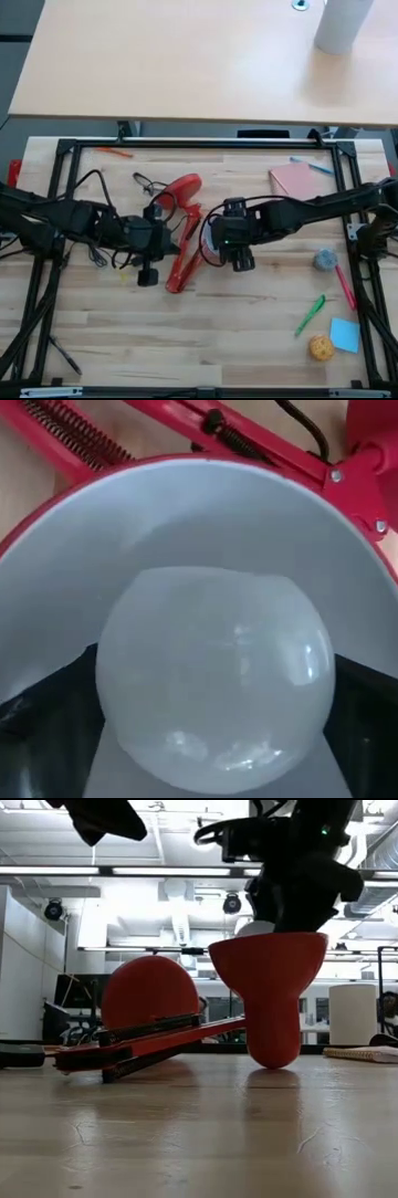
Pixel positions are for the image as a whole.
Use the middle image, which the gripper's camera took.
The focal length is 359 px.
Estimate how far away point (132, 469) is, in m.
0.09
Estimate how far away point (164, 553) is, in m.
0.12
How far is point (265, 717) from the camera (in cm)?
7.9
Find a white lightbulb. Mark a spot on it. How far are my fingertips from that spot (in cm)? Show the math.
Where the fingertips would meet: at (210, 661), depth ~ 10.9 cm
White lightbulb: at (216, 675), depth ~ 7.9 cm
Forward = object depth - fingertip depth = 7.9 - 10.9 = -3.0 cm
Right of the fingertips ~ -0.2 cm
Down from the fingertips ~ -0.2 cm
Straight-line distance = sqrt(forward**2 + right**2 + down**2) = sqrt((-3.0)**2 + (-0.2)**2 + (-0.2)**2) = 3.0 cm
